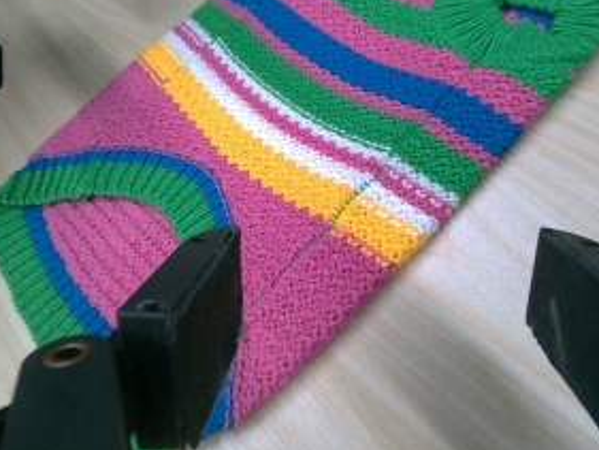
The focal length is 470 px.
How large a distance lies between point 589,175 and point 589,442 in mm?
80

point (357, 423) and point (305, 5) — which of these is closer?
point (357, 423)

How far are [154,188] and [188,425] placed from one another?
132 millimetres

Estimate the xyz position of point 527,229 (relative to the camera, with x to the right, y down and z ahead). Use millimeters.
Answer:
(73, 1, 141)

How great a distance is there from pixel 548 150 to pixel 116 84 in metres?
0.19

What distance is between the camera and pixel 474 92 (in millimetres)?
159

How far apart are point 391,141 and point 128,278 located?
0.356 ft

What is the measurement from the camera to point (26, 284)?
0.629 ft

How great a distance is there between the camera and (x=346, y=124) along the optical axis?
6.81 inches

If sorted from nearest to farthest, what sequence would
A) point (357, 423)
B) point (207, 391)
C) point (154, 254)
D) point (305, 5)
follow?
point (207, 391) < point (357, 423) < point (154, 254) < point (305, 5)

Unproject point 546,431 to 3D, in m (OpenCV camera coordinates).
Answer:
(0.066, 0.055, 0.118)

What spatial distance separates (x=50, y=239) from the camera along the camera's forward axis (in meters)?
0.20

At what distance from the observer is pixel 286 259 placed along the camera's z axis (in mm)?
157

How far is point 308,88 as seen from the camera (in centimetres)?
18.7

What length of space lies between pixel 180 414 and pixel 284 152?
0.12 meters

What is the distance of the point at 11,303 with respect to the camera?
19.5cm

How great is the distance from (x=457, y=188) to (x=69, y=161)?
0.16 m

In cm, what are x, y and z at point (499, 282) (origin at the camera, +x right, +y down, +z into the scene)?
(6.2, 1.8, 13.8)

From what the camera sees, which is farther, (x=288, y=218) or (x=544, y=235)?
(x=288, y=218)

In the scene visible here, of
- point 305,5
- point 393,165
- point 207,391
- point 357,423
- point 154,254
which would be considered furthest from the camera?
point 305,5

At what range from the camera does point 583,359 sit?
0.252 ft

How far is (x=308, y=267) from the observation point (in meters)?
0.15
